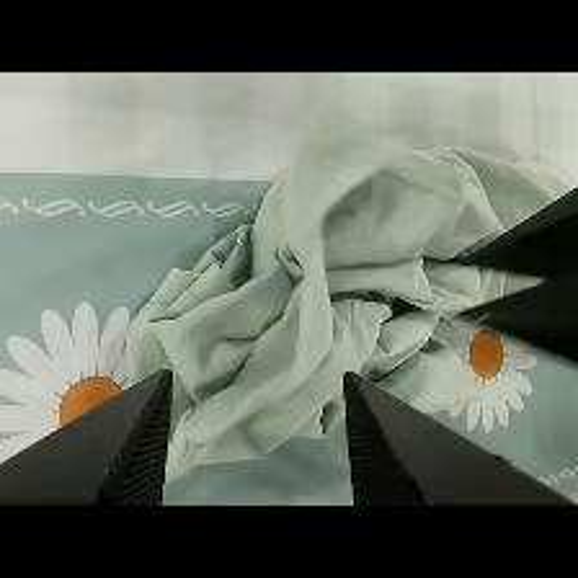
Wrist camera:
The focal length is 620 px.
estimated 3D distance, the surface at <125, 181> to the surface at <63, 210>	3.9 cm
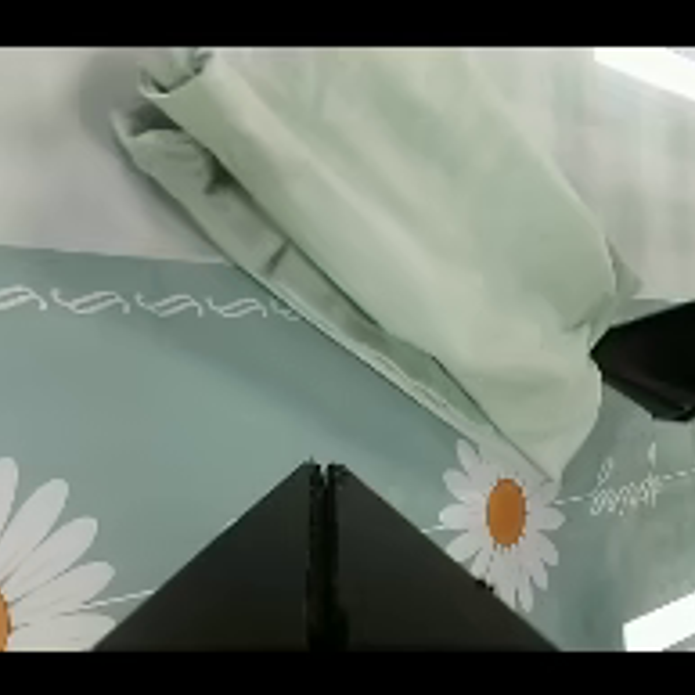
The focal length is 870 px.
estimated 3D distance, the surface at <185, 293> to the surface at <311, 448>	9.6 cm
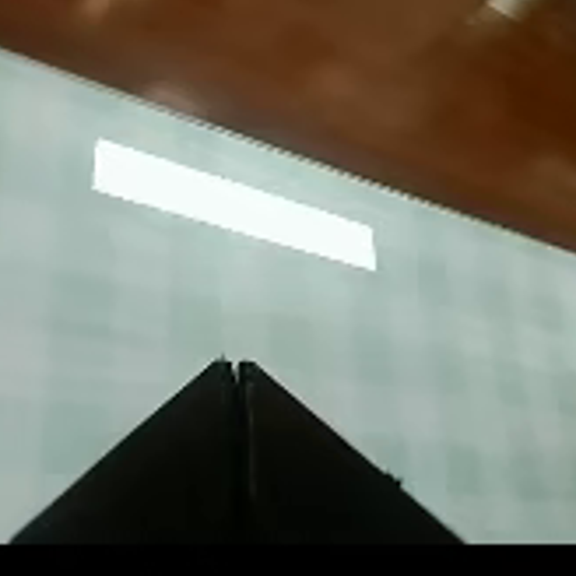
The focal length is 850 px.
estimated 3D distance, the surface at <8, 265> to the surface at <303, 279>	21.6 cm
